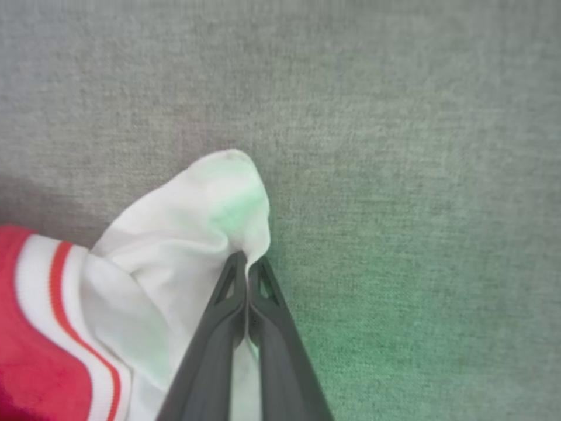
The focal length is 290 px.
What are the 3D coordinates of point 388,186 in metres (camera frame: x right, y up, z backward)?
(0.033, 0.007, -0.094)

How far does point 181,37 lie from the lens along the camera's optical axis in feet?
0.296

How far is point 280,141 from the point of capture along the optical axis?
0.093 meters

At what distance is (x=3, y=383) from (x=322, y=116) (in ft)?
0.479

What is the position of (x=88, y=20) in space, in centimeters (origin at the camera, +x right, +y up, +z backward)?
(-6.5, 6.5, -9.0)

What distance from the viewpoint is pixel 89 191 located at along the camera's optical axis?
0.095m

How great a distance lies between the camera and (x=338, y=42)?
0.298 feet

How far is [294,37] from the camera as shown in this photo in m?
0.091

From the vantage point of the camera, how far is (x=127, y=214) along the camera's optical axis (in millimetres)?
87

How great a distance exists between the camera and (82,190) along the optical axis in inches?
3.73

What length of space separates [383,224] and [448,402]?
0.215 feet

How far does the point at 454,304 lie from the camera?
9.8 cm

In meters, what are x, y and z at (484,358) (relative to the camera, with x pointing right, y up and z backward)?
(0.066, -0.048, -0.100)

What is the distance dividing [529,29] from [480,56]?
17 mm

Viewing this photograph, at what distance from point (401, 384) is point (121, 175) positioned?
0.118 metres

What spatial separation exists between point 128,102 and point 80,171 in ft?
0.097

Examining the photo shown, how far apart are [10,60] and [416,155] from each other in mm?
143

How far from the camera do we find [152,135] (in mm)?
93
